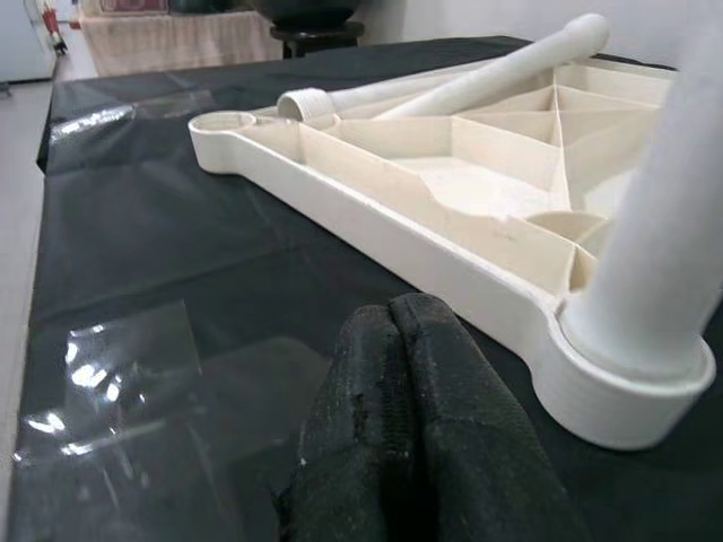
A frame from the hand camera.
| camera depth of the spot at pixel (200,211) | 318 mm |
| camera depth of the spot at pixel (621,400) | 160 mm |
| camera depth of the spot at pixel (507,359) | 203 mm |
